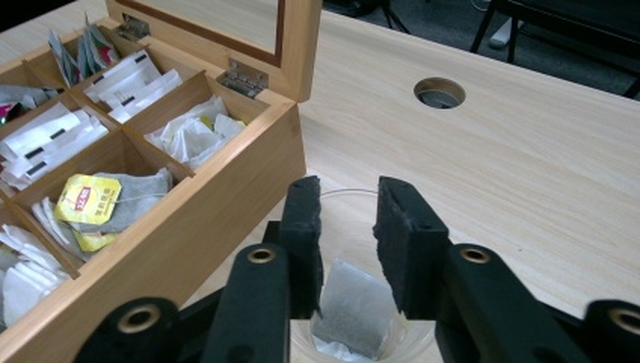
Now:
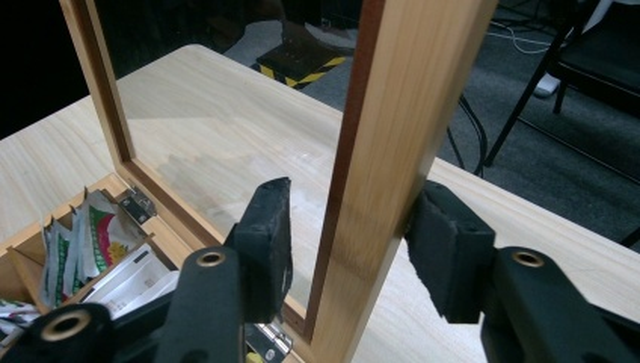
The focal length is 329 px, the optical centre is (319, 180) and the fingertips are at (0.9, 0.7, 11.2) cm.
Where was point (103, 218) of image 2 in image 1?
[102, 47]
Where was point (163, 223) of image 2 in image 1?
[157, 38]
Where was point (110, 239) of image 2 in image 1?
[111, 59]
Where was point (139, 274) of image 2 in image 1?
[140, 74]
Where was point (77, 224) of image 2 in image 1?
[82, 45]
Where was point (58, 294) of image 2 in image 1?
[73, 76]
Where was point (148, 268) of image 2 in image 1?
[147, 71]
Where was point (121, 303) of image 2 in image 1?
[126, 95]
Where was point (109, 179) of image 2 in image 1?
[104, 20]
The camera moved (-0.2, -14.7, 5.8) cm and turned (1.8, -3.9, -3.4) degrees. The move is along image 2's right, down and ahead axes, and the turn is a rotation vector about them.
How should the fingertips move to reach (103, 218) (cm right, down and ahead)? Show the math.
Same point in image 1: (102, 47)
Lens distortion: small
Without the rotation = (102, 47) rotated by (-1.8, 3.9, 3.4) degrees = (143, 53)
Parallax in y = 53 - 218 = -165 px
Pixels from centre = 53 - 180 = -127 px
Depth = (focal length × move down - pixels from centre × move ahead) / parallax = (329 × (-14.7) - (-127) × 5.8) / (-165) = (-4836.3 - (-736.6)) / (-165) = -4099.7 / (-165) = 24.8 cm
Right of the camera = (x - centre x) × depth / focal length = (103 - 319) × 24.8 / 329 = -16.3 cm
Down from the camera = (y - centre y) × depth / focal length = (218 - 180) × 24.8 / 329 = 2.9 cm
From the fingertips = (right, down, depth) - fingertips = (-16.3, 2.9, 24.8) - (0.9, 0.7, 11.2) = (-17.2, 2.2, 13.6) cm
If I closed now, would that point be between the fingertips? no
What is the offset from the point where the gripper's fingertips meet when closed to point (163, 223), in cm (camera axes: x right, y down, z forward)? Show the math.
Same point in image 1: (157, 38)
Lens distortion: small
Without the rotation = (157, 38) rotated by (-1.8, 3.9, 3.4) degrees = (194, 46)
Parallax in y = 46 - 223 = -177 px
Pixels from centre = 46 - 180 = -134 px
Depth = (focal length × move down - pixels from centre × move ahead) / parallax = (329 × (-14.7) - (-134) × 5.8) / (-177) = (-4836.3 - (-777.2)) / (-177) = -4059.1 / (-177) = 22.9 cm
Right of the camera = (x - centre x) × depth / focal length = (163 - 319) × 22.9 / 329 = -10.9 cm
Down from the camera = (y - centre y) × depth / focal length = (223 - 180) × 22.9 / 329 = 3.0 cm
From the fingertips = (right, down, depth) - fingertips = (-10.9, 3.0, 22.9) - (0.9, 0.7, 11.2) = (-11.8, 2.3, 11.7) cm
If I closed now, would that point be between the fingertips? no
